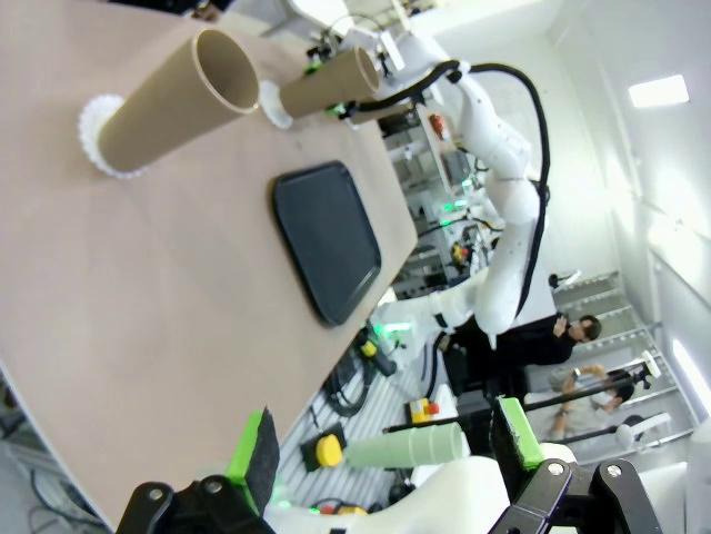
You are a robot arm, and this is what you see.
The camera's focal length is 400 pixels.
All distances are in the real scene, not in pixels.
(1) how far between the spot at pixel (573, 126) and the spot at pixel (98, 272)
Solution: 201.2 inches
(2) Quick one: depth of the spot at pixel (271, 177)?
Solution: 24.3 inches
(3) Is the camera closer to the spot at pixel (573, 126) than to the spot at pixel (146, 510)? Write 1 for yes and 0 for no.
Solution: 0
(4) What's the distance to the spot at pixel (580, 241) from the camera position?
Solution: 182.5 inches
